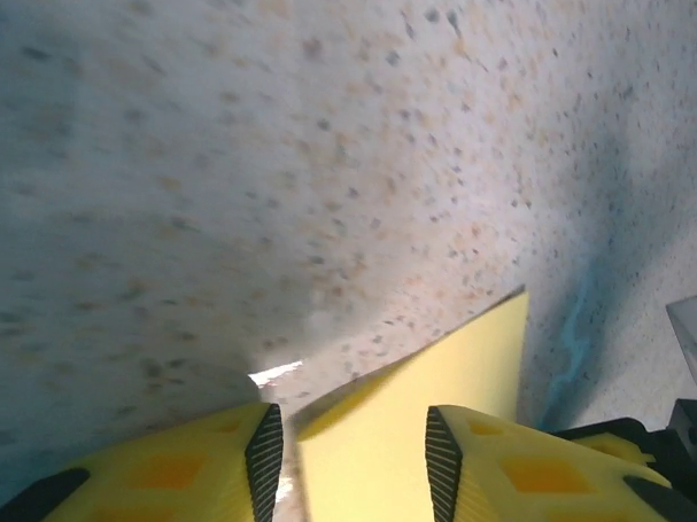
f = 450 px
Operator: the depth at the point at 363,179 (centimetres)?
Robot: 9.4 cm, roughly.
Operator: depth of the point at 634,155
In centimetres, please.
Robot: It's 18.3 cm away.
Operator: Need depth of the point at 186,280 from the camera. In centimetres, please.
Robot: Around 7.6 cm.
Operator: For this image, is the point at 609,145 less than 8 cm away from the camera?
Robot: no
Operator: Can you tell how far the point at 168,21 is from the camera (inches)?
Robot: I'd estimate 2.5 in.
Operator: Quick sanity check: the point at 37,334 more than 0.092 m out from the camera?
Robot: no
